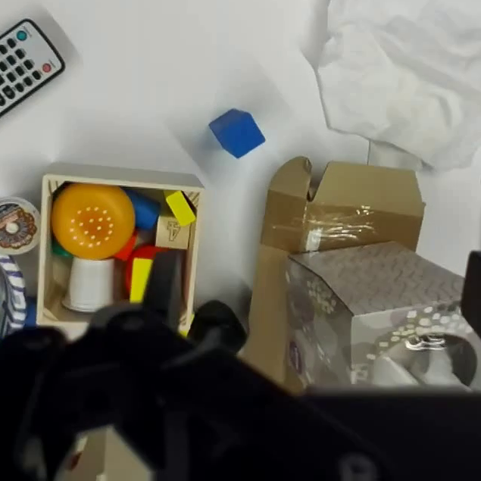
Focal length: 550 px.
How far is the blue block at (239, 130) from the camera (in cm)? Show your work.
Actual size: about 3.4 cm
Endpoints: (219, 143), (254, 121)
Size in pixels = sqrt((254 - 219)^2 + (143 - 121)^2) = 41 px
Distance = focal length * actual size / size in pixels = 550 * 3.4 / 41 = 45.6 cm
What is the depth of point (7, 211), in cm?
45.0
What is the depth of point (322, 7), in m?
0.494
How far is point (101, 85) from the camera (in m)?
0.475
